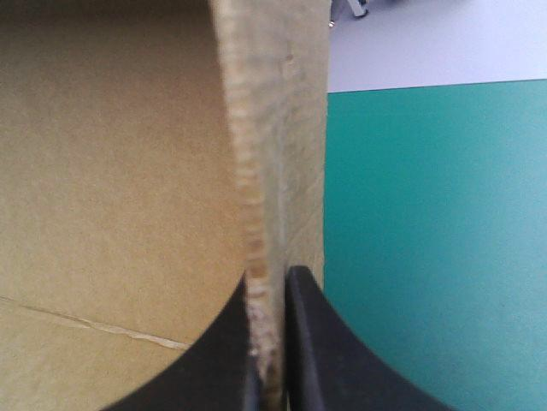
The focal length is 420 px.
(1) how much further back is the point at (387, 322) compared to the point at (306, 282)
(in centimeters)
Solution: 37.2 cm
